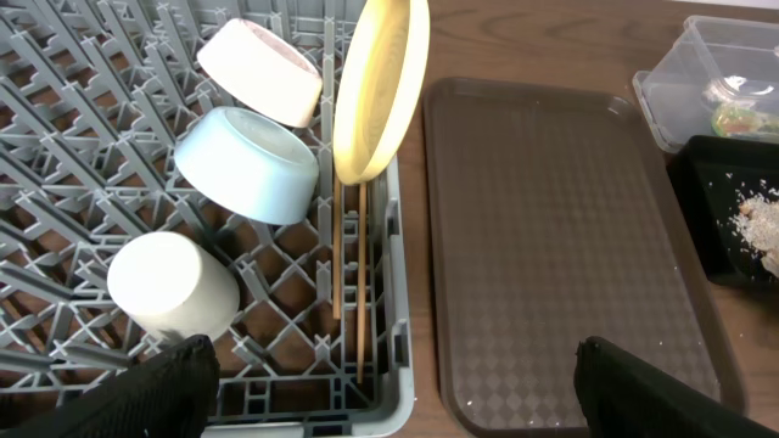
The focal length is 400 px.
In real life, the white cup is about 10.0 centimeters long.
